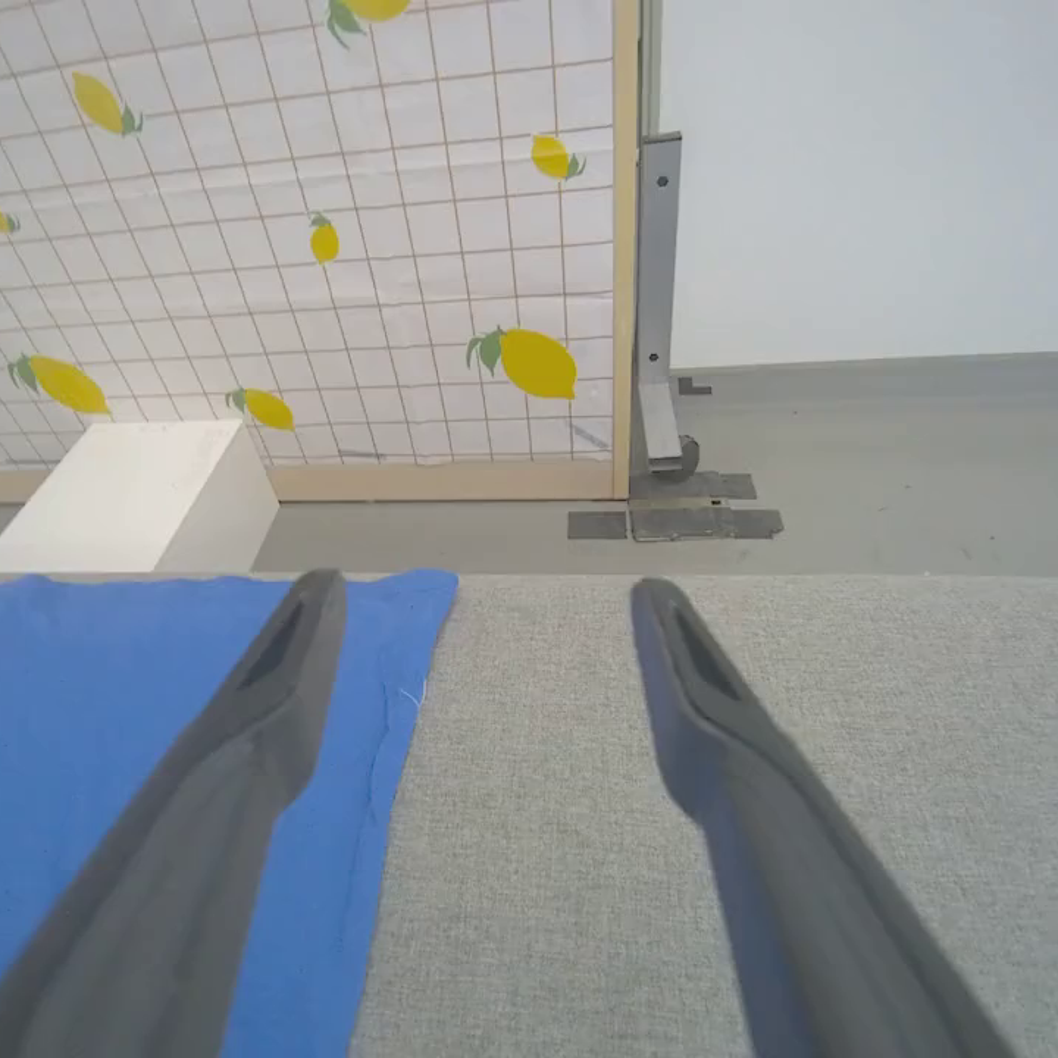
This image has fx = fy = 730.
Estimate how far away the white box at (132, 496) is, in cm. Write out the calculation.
Real size ≈ 28.8 cm
Edges: (30, 496), (276, 496)
Size in pixels = 276 − 30 = 246 px
Depth = focal length × real size / size in pixels = 730 × 28.8 / 246 = 85.5 cm
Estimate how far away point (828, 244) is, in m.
0.84
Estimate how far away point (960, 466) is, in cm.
84.0
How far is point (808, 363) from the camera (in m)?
0.95
